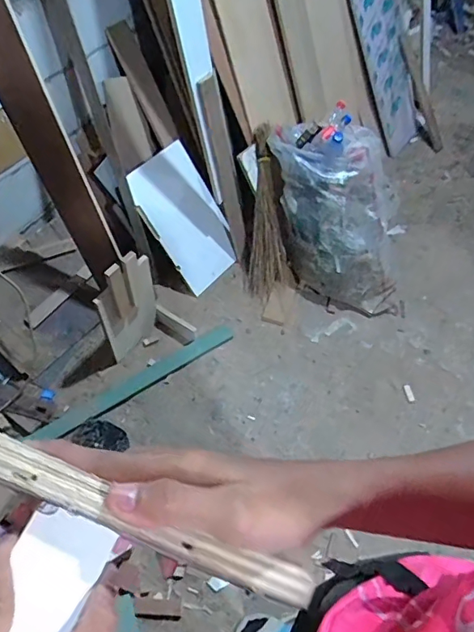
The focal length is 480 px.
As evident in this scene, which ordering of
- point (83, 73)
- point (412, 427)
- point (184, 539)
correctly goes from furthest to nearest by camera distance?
point (412, 427)
point (83, 73)
point (184, 539)

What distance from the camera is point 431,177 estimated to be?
7.325ft

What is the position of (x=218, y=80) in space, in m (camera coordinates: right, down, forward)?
(-0.065, -0.847, 1.719)

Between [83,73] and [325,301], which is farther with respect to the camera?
[325,301]

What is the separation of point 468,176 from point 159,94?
144.9 centimetres

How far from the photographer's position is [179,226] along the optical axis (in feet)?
5.908

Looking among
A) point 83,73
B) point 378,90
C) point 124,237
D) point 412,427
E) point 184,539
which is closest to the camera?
point 184,539

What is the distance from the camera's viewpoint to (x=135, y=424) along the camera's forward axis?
1564 millimetres

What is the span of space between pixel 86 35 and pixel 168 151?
17.32 inches

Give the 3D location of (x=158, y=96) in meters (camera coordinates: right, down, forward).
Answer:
(-0.293, -0.824, 1.796)

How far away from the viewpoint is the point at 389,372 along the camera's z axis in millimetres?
1673

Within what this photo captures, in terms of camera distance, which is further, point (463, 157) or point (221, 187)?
point (463, 157)

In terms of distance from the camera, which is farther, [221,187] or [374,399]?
[221,187]

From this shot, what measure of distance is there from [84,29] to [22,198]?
0.587 m

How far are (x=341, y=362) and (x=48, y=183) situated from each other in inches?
44.18

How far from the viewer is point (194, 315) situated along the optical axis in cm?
181.9

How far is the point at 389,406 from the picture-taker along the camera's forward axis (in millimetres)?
1623

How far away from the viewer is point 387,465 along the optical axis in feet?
1.046

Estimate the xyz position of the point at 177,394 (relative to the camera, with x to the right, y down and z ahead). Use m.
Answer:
(-0.201, 0.267, 1.621)

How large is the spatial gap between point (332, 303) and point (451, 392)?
0.513m

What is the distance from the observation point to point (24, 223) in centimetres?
165.3

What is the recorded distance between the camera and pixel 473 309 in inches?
71.40

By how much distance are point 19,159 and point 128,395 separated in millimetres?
840
